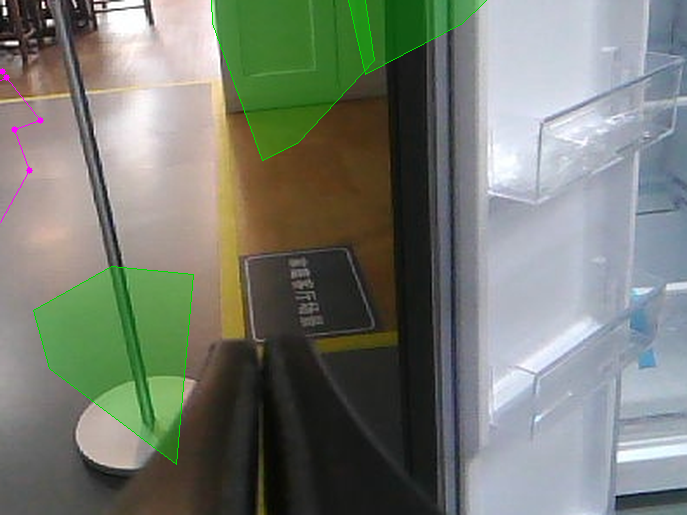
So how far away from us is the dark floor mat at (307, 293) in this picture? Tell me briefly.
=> Close to 6.8 ft.
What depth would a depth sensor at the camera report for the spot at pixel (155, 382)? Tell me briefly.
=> Estimated at 5.6 ft.
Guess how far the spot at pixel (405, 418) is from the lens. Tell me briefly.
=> 3.3 ft from the camera.
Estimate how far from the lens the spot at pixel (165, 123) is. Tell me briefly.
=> About 10.8 ft.
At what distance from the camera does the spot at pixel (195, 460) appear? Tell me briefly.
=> That's 0.3 ft.
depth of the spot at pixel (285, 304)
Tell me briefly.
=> It's about 6.7 ft away.
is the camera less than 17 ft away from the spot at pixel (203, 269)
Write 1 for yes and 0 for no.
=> 1
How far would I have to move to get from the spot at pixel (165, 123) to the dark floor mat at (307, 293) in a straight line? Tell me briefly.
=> The distance is about 4.9 ft.
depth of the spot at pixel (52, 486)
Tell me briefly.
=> It's 4.9 ft away.
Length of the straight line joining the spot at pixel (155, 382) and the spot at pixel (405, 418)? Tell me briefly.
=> roughly 2.8 ft
